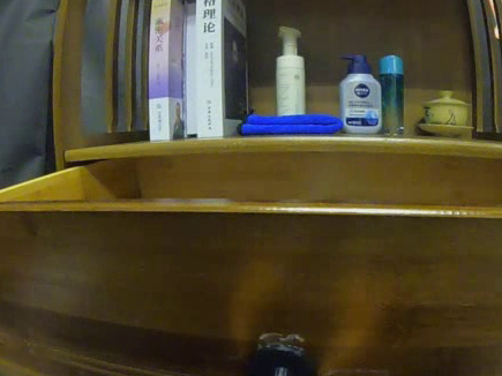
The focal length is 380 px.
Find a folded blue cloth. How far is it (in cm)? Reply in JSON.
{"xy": [292, 122], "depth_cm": 47.3}
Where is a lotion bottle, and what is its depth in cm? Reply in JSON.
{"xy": [360, 94], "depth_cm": 49.1}
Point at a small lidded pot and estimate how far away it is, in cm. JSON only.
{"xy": [447, 111], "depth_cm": 49.3}
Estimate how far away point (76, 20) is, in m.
0.30
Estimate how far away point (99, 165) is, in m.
0.37
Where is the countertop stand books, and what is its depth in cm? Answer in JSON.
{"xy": [205, 57], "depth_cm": 41.9}
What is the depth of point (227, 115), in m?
0.47
